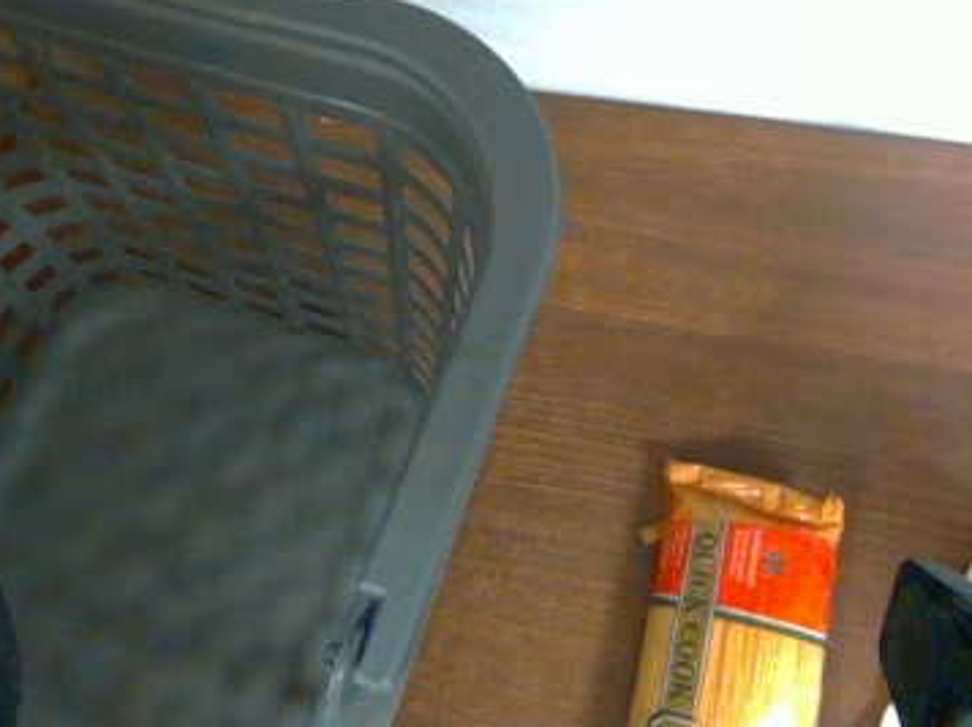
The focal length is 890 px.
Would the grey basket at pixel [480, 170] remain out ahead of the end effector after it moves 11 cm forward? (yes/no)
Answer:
yes
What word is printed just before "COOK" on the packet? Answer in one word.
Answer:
Quick
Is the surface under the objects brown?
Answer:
Yes, the surface is brown.
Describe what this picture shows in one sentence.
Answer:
A grey plastic basket with slotted sides sits on a brown wooden surface beside an orange and red packet of quick cook pasta, with dark gripper tips at the edges of the view.
